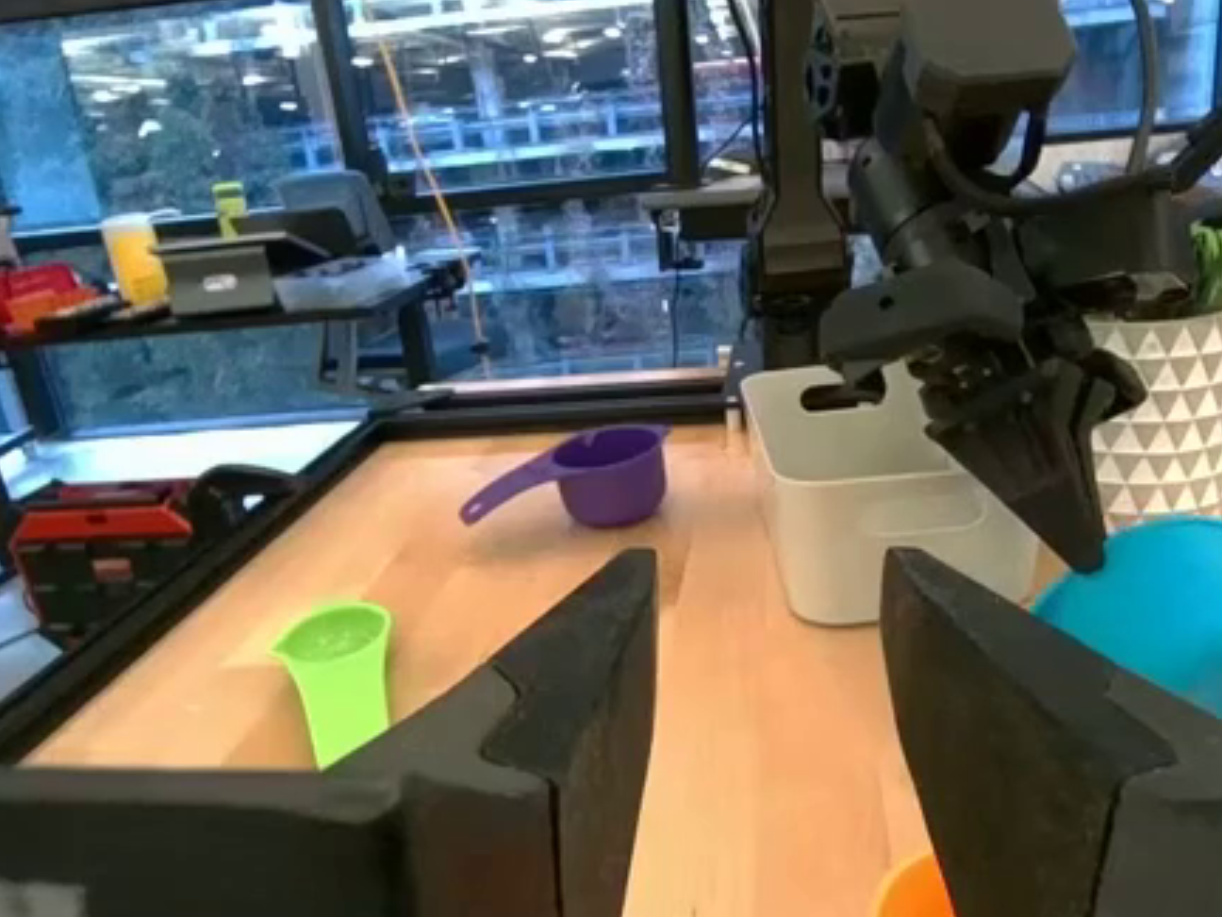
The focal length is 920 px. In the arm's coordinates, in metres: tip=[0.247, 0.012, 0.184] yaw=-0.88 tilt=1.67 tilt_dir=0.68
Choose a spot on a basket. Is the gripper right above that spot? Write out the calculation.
Basket: at (886, 502)
Going straight down, the gripper lands: below the picture
Offset right in the picture ≈ 0.080 m
Offset up in the picture ≈ 0.305 m
Picture right, in the arm's axes = (cos(yaw), sin(yaw)) = (cos(-0.88), sin(-0.88)) = (0.637, -0.771)
Picture up, in the arm's axes = (-sin(yaw), cos(yaw)) = (0.771, 0.637)
Move = offset right * picture right + offset up * picture up = 0.080 * (0.637, -0.771) + 0.305 * (0.771, 0.637) = (0.286, 0.133) m
Target = tip + move = (0.247, 0.012) + (0.286, 0.133) = (0.533, 0.145) m
Distance to move = sqrt(0.286^2 + 0.133^2) = 0.315 m
Lined up (within 0.02 m)? 0.315 >= 0.02, so no
